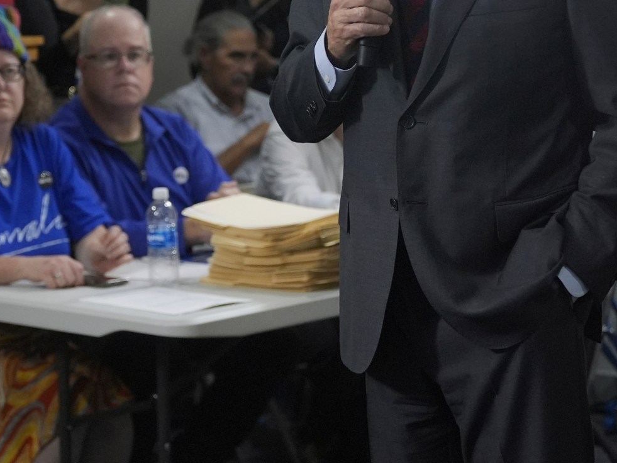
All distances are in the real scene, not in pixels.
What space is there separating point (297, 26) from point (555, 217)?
1.77ft

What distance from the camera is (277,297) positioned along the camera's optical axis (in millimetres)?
3707

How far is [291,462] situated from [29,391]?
1357 mm

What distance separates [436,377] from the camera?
7.71 ft

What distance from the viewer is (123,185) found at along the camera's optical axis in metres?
4.41

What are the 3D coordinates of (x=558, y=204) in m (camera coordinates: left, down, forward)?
(-0.36, -0.04, 2.30)

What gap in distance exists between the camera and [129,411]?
4002mm

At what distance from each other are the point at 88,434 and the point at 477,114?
201 cm

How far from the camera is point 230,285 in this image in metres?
3.86

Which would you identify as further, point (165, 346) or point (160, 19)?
point (160, 19)

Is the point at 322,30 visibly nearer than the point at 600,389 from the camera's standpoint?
Yes

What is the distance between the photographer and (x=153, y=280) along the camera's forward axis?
3959 mm

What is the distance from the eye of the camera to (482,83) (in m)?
2.27

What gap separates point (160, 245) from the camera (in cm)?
405

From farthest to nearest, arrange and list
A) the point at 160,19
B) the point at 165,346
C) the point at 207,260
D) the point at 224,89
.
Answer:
the point at 160,19 → the point at 224,89 → the point at 207,260 → the point at 165,346

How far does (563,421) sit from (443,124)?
1.50 feet

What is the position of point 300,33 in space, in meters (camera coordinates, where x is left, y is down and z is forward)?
(0.01, -0.31, 2.51)

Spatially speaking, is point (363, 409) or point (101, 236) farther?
point (363, 409)

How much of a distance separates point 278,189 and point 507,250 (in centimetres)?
259

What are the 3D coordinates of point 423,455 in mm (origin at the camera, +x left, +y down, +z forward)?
(-169, 330, 2369)

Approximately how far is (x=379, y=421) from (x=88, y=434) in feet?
5.68

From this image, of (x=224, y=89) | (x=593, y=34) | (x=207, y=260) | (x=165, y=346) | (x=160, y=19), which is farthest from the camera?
(x=160, y=19)

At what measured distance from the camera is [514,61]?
2261 millimetres
